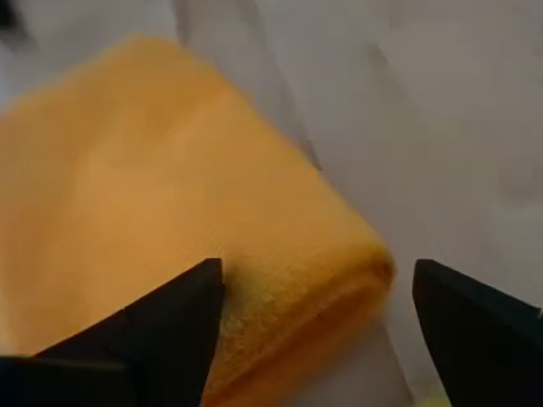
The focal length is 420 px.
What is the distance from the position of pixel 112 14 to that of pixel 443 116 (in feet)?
0.699

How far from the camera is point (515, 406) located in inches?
2.62

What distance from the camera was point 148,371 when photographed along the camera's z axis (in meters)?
0.063

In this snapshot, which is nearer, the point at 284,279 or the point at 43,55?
the point at 284,279

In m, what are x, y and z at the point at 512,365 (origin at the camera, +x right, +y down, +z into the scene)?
(0.040, 0.027, 0.067)

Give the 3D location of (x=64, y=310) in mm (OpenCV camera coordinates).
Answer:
(-66, 34, 134)

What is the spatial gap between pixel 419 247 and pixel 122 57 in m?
0.160

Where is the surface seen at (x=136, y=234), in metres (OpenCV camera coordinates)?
(-0.044, 0.010, 0.138)

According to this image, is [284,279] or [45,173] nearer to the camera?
[284,279]

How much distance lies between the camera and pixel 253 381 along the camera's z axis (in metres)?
0.114

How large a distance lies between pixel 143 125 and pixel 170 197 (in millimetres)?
46

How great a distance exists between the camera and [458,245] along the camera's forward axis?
131 millimetres

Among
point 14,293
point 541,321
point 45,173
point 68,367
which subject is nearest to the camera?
point 68,367

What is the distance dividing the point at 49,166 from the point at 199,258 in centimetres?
9.1

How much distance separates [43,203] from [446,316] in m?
0.147

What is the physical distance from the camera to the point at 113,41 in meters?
0.246

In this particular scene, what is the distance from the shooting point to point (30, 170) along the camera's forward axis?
6.75 inches

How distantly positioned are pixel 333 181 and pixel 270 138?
0.100 feet

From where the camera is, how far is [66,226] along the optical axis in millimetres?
154

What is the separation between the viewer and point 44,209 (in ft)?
0.524

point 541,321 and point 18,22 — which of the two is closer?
point 541,321

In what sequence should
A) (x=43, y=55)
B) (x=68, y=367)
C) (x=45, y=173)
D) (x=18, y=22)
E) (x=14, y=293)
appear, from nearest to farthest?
(x=68, y=367) → (x=14, y=293) → (x=45, y=173) → (x=43, y=55) → (x=18, y=22)

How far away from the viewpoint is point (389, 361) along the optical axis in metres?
0.117
